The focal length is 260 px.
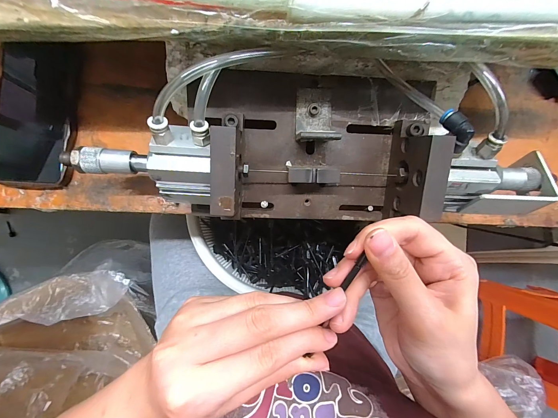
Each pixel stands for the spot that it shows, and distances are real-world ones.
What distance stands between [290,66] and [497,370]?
80.6 centimetres

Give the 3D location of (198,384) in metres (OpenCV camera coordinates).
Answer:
(-0.037, 0.082, 0.122)

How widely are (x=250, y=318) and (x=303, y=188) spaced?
0.174 meters

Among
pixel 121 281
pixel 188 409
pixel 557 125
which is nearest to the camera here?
pixel 188 409

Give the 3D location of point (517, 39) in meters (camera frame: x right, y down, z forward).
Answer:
(0.173, -0.123, 0.190)

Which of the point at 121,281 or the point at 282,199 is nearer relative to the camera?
the point at 282,199

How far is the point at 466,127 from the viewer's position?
8.19 inches

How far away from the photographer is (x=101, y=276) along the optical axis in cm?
56.5

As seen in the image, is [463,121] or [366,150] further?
[366,150]

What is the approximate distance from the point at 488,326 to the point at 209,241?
3.451 feet

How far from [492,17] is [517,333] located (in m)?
1.394

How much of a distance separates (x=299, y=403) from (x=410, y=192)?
0.195 m

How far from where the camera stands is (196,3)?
6.86 inches

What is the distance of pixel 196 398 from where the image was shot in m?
0.120

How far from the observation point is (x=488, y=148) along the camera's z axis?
22.2 cm

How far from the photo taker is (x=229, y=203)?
0.703 feet

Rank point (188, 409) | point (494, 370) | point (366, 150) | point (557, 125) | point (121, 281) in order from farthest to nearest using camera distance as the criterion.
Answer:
point (494, 370)
point (121, 281)
point (557, 125)
point (366, 150)
point (188, 409)

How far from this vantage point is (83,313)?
1.976 ft

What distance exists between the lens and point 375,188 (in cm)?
28.7

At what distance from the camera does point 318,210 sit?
0.290 m

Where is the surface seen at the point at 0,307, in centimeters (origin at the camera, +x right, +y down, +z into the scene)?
(-55.1, 19.5, 52.7)

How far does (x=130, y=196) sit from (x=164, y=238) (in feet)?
0.735

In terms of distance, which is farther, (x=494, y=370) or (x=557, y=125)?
(x=494, y=370)
